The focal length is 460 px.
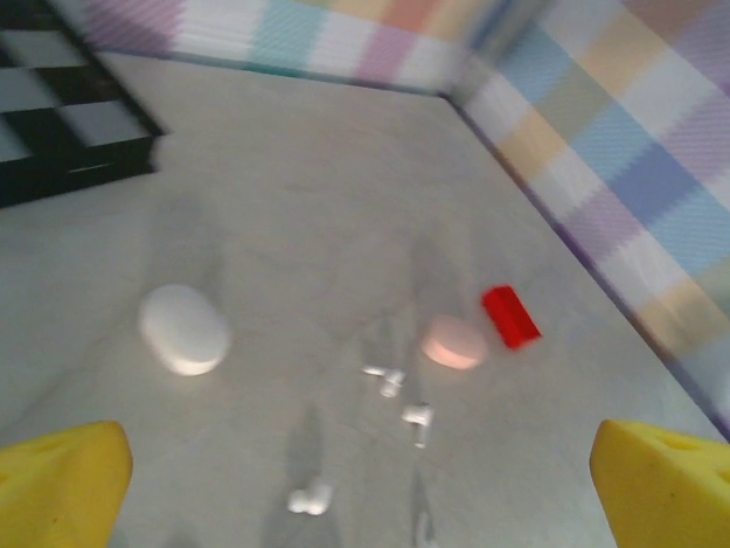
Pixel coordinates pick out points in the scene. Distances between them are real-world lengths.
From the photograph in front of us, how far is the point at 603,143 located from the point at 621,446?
72.5 cm

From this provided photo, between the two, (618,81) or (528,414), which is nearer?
(528,414)

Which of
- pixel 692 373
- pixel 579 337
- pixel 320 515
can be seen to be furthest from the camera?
pixel 692 373

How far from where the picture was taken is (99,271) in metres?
0.30

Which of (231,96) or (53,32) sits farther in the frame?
(231,96)

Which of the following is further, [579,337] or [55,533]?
[579,337]

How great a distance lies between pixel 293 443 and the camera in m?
0.29

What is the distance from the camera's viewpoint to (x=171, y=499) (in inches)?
9.53

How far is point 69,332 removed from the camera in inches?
10.43

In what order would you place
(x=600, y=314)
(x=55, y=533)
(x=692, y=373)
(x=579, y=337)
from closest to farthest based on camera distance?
1. (x=55, y=533)
2. (x=579, y=337)
3. (x=600, y=314)
4. (x=692, y=373)

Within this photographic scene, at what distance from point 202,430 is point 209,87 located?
36.0 centimetres

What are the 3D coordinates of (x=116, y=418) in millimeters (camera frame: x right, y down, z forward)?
(-137, 80, 249)

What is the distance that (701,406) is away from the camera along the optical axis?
66.1 cm

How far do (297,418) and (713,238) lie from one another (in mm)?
621

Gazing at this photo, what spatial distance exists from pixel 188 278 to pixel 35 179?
0.11 m

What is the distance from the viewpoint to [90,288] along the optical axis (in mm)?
287

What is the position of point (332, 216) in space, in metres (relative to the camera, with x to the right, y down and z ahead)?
(-0.032, -0.056, 0.450)

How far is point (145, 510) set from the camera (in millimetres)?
233

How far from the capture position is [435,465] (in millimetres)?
339

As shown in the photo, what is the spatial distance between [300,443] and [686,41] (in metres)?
0.70

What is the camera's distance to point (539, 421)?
42.6 cm

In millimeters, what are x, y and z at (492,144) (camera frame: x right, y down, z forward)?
(228, -233, 825)

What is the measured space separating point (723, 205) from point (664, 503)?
694mm
